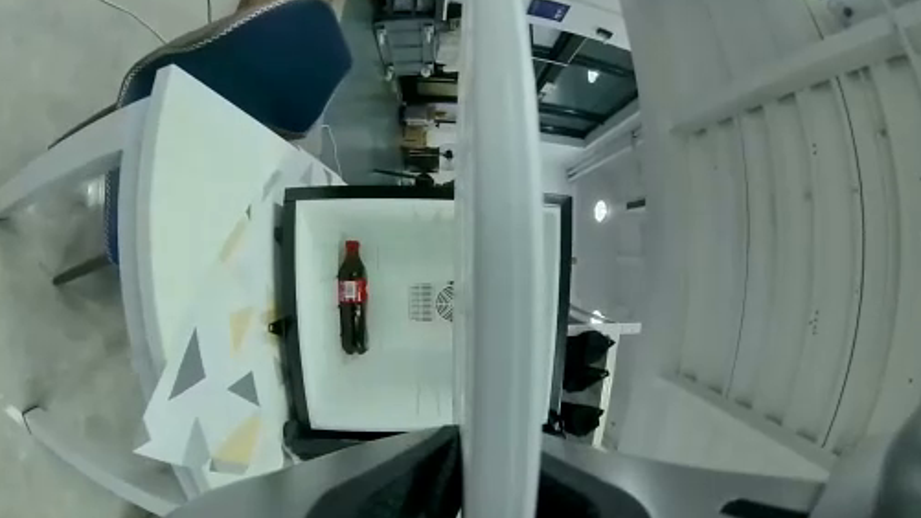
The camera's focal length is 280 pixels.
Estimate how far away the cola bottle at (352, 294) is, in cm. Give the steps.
Actual size ≈ 23.6 cm
Endpoints: (352, 241), (352, 353)
Size in the image = 353 - 241 = 112 px
Depth = focal length * actual size / size in the image = 280 * 23.6 / 112 = 59.0 cm
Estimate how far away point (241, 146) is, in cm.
27.9
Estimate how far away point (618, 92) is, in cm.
377.1
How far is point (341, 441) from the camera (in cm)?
40.2
